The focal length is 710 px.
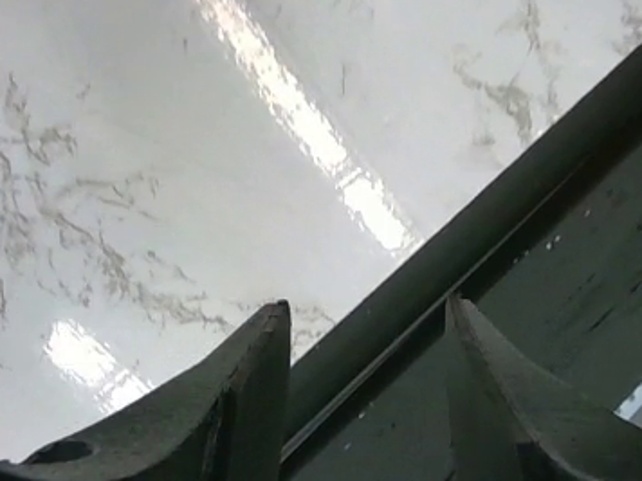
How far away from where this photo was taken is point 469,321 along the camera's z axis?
0.422 feet

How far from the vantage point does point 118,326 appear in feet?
0.876

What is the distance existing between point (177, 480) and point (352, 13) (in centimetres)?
23.3

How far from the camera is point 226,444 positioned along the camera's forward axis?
83 mm

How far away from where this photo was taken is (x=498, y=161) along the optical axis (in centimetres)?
31.0

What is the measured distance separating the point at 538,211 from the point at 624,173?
0.049 metres

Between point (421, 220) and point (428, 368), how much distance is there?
2.71 inches

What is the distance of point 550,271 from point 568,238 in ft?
0.059

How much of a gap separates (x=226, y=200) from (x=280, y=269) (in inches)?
1.42

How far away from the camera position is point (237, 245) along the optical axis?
27.6cm

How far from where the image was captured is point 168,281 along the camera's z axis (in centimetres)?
27.0

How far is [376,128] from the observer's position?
28.5 cm

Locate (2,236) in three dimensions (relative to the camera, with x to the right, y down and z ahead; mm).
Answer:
(-107, -1, 246)

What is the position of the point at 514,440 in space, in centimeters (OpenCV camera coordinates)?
(2.2, 2.3, 7.9)

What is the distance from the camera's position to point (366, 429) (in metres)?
0.315

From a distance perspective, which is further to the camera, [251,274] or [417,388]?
[417,388]

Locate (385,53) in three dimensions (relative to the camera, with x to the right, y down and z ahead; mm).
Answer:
(26, -74, 278)

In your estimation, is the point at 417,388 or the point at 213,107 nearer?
the point at 213,107

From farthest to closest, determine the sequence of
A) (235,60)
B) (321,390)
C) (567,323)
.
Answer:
(567,323), (321,390), (235,60)

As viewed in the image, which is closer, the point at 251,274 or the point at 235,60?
the point at 235,60

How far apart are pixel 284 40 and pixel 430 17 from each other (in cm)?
6.2

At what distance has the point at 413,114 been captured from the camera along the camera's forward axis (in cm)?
28.9

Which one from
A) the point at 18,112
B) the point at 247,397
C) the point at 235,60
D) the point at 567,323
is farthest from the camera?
the point at 567,323
